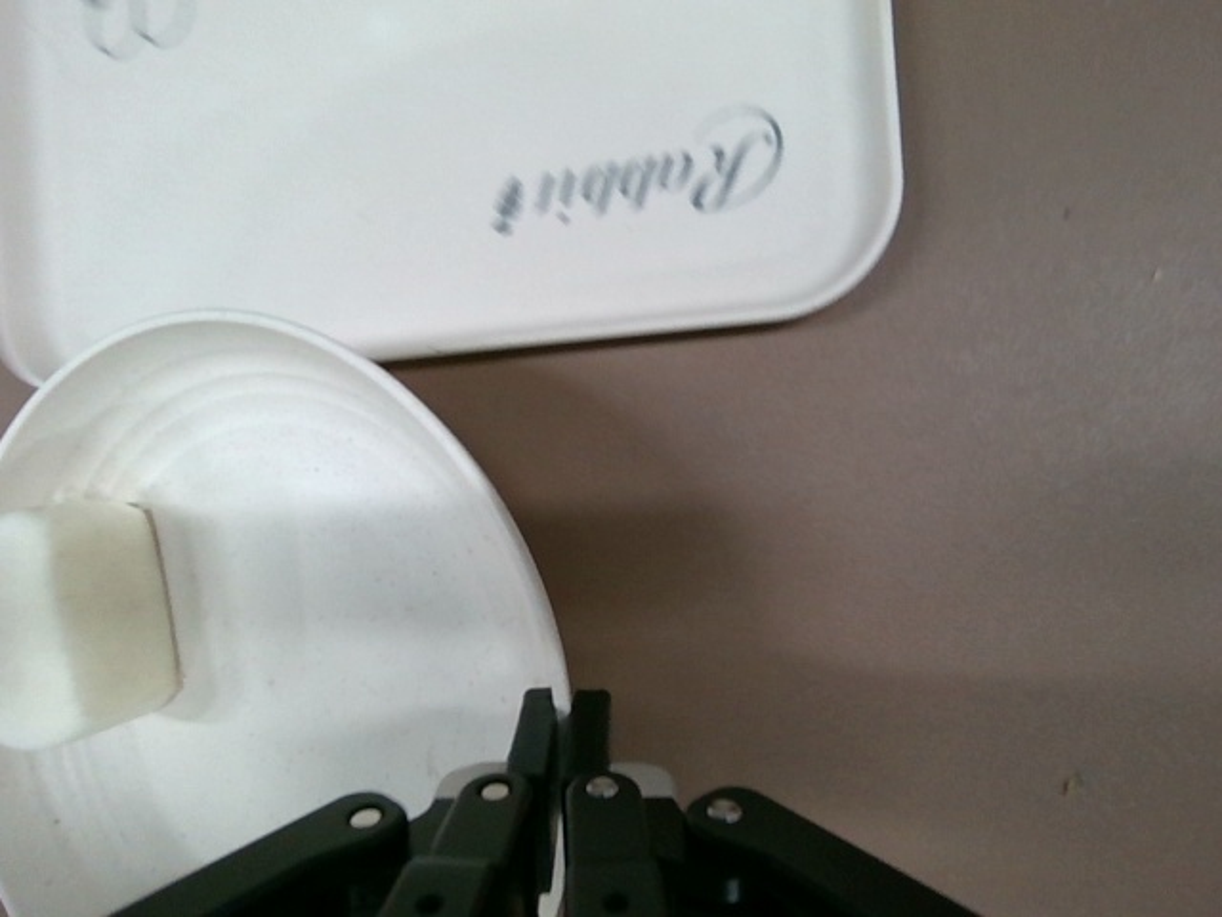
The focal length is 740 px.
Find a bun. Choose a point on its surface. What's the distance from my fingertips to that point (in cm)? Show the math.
Where the fingertips would meet: pixel (567, 730), depth ≈ 16.4 cm
Bun: pixel (79, 623), depth ≈ 18.7 cm
Ahead = object depth − fingertip depth = 18.7 − 16.4 = 2.3 cm
Right of the fingertips ≈ -12.6 cm
Down from the fingertips ≈ -1.8 cm
Total distance = √(ahead² + right² + down²) = √(2.3² + (-12.6)² + (-1.8)²) = 12.9 cm
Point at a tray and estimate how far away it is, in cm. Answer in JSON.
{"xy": [382, 172], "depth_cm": 23.4}
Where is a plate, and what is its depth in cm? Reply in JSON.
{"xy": [344, 574], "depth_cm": 19.3}
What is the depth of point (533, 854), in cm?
11.9
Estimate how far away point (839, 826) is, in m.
0.203
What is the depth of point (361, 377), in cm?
16.5
